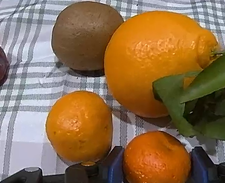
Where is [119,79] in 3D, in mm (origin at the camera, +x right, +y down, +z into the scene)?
(4, -7, 149)

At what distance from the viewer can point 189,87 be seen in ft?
0.389

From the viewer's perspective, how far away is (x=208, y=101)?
129 mm

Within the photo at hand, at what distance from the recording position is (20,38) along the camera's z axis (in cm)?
23.6

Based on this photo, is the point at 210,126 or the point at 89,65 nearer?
the point at 210,126

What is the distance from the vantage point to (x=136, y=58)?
140mm

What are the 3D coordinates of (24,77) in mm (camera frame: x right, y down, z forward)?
(-76, -11, 212)

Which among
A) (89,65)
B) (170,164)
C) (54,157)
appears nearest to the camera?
(170,164)

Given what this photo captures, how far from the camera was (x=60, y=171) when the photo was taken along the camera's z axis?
16.5 centimetres

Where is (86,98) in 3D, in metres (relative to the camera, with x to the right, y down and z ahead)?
(-0.015, 0.004, 0.150)

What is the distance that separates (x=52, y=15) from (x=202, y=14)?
0.151 metres

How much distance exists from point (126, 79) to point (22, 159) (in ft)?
0.310

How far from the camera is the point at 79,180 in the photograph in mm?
89

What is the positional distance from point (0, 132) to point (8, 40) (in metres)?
0.097

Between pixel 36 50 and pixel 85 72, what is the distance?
5.6cm

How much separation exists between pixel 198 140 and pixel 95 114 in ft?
0.244

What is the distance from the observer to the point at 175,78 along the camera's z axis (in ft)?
0.404

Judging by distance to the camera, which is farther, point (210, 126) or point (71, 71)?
point (71, 71)

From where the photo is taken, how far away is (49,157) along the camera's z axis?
171mm

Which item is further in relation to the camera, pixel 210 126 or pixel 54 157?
pixel 54 157

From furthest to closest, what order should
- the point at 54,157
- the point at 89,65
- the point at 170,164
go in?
1. the point at 89,65
2. the point at 54,157
3. the point at 170,164

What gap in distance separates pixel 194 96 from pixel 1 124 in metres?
0.146

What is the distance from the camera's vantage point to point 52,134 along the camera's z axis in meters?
0.146
